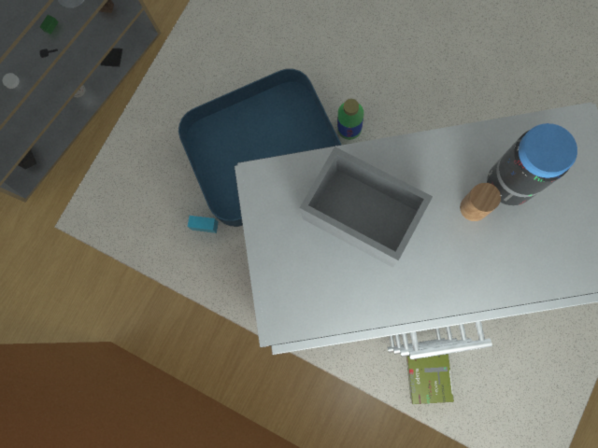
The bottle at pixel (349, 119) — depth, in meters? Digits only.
1.095
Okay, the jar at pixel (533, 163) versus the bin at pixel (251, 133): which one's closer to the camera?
jar
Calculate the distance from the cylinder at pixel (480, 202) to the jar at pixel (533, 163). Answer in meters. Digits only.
0.091
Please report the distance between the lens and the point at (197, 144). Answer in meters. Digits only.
1.203
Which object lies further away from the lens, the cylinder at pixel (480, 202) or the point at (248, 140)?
point at (248, 140)
